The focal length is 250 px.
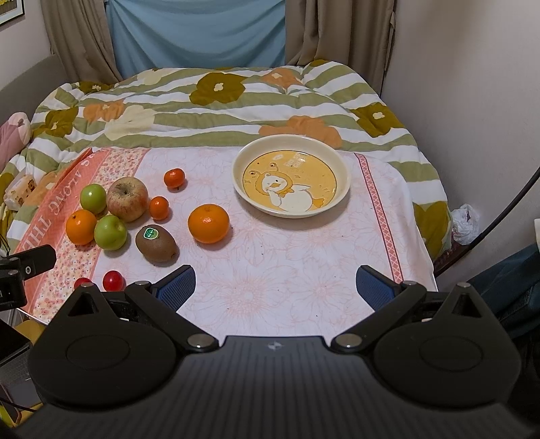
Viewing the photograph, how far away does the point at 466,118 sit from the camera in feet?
2.343

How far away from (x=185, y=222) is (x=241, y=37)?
1.419 m

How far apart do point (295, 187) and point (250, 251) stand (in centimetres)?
13.9

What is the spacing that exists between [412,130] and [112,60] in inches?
72.89

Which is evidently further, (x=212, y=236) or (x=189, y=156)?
(x=189, y=156)

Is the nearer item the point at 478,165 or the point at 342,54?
the point at 478,165

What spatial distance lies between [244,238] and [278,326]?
0.136 meters

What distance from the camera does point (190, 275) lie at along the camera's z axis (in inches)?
4.82

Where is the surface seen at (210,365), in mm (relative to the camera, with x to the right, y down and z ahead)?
(-14, 35, 47)

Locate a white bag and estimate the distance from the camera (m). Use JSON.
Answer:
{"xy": [467, 223], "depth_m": 0.713}

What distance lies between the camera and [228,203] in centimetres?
40.3

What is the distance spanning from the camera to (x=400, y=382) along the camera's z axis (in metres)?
0.038

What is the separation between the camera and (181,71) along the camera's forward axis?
1097 mm

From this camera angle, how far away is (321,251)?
0.351 meters

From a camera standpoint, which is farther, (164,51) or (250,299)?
(164,51)

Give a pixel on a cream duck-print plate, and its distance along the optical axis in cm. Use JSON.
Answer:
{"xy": [291, 181], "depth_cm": 43.2}

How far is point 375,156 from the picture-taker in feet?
2.472

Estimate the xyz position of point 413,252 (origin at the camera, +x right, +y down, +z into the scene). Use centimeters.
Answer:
(20.7, 6.3, 32.8)

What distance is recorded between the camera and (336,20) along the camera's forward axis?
100.2 cm
